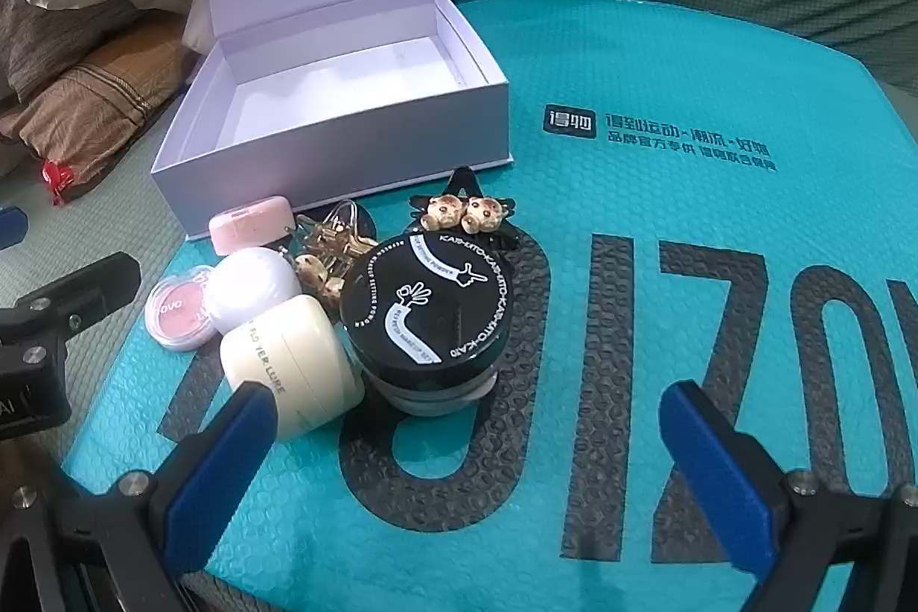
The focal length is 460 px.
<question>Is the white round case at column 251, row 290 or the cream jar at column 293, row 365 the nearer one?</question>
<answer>The cream jar</answer>
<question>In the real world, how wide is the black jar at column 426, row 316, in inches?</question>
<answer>~2.5 in</answer>
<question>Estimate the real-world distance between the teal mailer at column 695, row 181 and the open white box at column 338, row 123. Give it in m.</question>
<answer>~0.230 m</answer>
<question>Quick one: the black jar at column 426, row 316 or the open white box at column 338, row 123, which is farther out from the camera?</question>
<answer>The open white box</answer>
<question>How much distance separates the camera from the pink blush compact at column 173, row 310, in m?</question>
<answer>~0.221 m</answer>
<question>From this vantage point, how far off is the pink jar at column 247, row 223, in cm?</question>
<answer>~22.0 cm</answer>
